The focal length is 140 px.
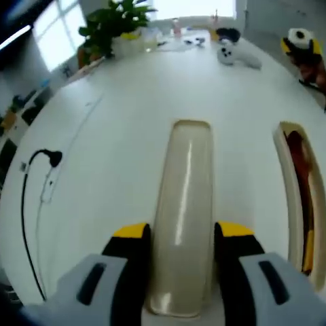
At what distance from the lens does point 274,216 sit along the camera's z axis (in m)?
0.110

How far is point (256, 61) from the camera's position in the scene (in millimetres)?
253

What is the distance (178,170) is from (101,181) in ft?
0.381

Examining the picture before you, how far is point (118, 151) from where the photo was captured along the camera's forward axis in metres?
0.208

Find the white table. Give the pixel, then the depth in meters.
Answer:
[111, 136], 0.231 meters

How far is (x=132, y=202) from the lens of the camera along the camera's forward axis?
16.1 cm

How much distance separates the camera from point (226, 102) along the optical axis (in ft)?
0.696

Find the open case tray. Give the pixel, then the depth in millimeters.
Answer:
(289, 197), 108 millimeters

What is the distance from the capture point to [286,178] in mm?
120

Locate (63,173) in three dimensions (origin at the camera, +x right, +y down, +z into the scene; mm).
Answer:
(-190, 19, 220)

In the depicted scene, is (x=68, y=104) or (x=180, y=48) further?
(x=180, y=48)

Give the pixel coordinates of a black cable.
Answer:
[23, 202]

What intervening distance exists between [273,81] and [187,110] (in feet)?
0.839

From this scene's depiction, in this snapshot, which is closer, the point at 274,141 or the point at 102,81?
the point at 274,141

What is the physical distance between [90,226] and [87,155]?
0.121 metres

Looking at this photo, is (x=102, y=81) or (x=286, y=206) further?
(x=102, y=81)

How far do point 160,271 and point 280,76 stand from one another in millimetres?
496

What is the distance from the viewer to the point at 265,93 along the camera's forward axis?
0.209 meters

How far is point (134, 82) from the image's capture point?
12.99 inches

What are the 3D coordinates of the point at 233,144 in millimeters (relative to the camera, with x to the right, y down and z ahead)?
(92, -25, 168)
